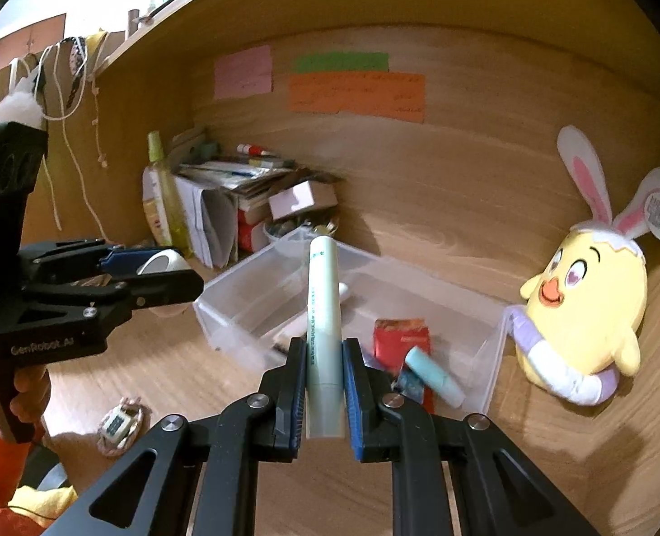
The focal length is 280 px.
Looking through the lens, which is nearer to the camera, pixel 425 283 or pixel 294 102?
pixel 425 283

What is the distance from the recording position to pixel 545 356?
6.86 inches

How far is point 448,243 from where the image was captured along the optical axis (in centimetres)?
35.8

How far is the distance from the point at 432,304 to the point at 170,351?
0.968 feet

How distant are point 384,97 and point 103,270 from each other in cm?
35.0

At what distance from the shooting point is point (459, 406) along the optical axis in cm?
21.9

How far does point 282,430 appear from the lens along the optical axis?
2.66 inches

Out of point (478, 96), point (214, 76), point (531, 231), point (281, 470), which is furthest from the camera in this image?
point (214, 76)

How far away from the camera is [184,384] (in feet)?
0.780

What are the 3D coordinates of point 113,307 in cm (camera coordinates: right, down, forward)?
(-9.6, 1.6, 9.5)

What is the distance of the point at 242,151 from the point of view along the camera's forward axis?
0.447 metres

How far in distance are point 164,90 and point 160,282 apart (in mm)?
510

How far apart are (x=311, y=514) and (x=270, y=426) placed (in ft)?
0.517

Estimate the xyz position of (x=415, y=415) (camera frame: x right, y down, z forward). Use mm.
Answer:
(25, 42, 70)

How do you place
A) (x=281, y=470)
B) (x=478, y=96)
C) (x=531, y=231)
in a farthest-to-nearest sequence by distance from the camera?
(x=531, y=231) > (x=478, y=96) > (x=281, y=470)

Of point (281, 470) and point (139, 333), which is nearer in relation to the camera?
point (281, 470)

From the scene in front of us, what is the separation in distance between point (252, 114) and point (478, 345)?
0.479 metres

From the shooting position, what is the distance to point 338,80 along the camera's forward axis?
1.044 feet

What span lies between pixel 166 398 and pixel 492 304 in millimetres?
334

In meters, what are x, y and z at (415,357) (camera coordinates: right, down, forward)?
(0.077, 0.080, 0.233)

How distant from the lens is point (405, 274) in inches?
10.93

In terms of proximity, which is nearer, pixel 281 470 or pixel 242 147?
pixel 281 470

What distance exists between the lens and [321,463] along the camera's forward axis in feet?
0.602
